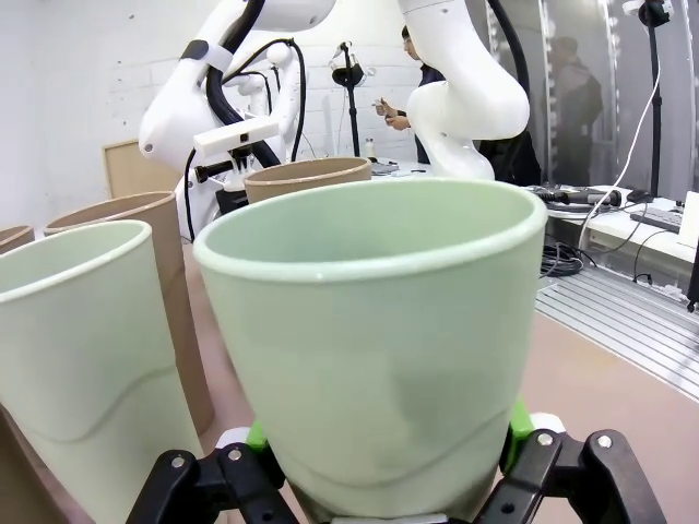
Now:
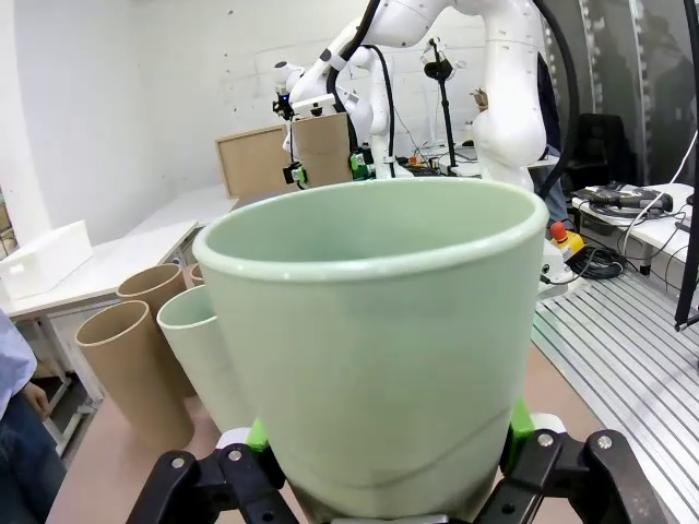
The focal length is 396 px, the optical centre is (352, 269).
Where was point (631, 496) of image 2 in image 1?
on the gripper
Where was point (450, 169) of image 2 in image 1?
hidden
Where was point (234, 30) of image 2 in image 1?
[132, 35]
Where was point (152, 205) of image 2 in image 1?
[33, 224]
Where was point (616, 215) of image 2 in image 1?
[565, 210]
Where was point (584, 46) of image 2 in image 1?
hidden
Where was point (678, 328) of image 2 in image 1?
[692, 307]
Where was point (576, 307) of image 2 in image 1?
[548, 305]
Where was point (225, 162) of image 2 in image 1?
[111, 171]
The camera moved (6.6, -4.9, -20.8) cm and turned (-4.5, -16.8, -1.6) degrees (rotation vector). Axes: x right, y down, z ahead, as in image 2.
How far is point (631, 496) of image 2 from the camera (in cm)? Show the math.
Same point in image 1: it moves with the camera, so can't triangulate
Depth by eye ≈ 6.0 cm
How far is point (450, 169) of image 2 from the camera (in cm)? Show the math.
Same point in image 1: hidden, so can't triangulate
Depth by eye ≈ 217.1 cm
